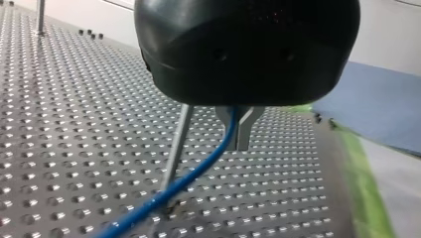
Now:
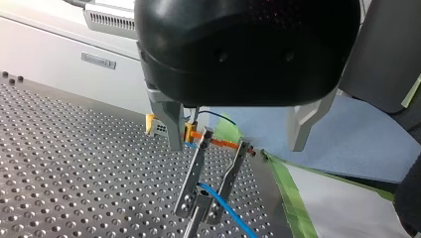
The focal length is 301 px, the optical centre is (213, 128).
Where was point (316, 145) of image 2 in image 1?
[402, 125]
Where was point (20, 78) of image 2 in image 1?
[100, 35]
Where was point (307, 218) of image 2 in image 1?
[371, 180]
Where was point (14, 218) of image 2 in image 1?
[56, 112]
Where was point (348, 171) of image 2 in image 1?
out of view
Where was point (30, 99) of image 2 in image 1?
[104, 49]
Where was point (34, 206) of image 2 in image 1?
[77, 109]
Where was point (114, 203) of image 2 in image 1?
[152, 123]
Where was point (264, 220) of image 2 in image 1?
[314, 169]
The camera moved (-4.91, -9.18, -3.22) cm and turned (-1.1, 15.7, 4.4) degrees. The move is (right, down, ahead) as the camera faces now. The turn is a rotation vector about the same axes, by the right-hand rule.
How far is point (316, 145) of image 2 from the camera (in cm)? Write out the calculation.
Same point in image 1: (402, 125)
Lens distortion: small
Corrected for the turn = (402, 125) rotated by (1.1, -15.7, -4.4) degrees = (301, 110)
Parallax in y = 110 - 145 = -35 px
Pixels from centre = 110 - 128 = -18 px
Depth = (focal length × move down - pixels from centre × move ahead) / parallax = (301 × (-9.18) - (-18) × (-3.22)) / (-35) = (-2763.18 - 57.96) / (-35) = -2821.14 / (-35) = 80.6 cm
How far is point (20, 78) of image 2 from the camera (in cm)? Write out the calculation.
Same point in image 1: (100, 35)
Lens distortion: small
Corrected for the turn = (100, 35) rotated by (1.1, -15.7, -4.4) degrees = (-18, 27)
Parallax in y = 27 - 78 = -51 px
Pixels from centre = 27 - 128 = -101 px
Depth = (focal length × move down - pixels from centre × move ahead) / parallax = (301 × (-9.18) - (-101) × (-3.22)) / (-51) = (-2763.18 - 325.22) / (-51) = -3088.4 / (-51) = 60.6 cm
